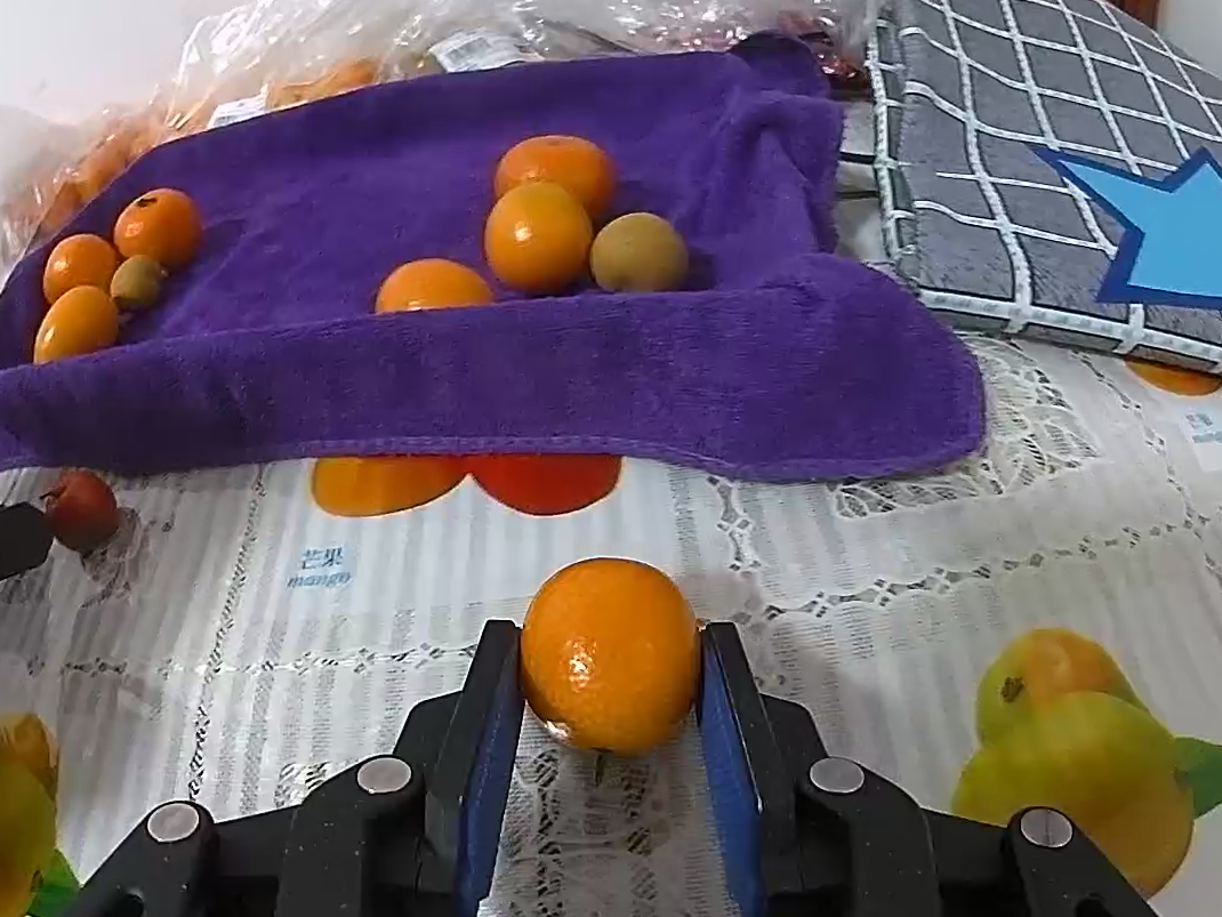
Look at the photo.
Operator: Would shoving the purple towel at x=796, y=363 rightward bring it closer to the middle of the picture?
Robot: no
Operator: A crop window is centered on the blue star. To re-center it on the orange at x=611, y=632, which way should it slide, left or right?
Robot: left
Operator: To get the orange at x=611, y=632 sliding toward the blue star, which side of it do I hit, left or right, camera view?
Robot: left
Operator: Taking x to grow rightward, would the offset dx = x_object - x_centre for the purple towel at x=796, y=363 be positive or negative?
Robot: positive
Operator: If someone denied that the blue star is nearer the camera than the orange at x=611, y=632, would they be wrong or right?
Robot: right
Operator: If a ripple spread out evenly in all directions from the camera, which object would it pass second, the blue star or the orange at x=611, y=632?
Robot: the blue star
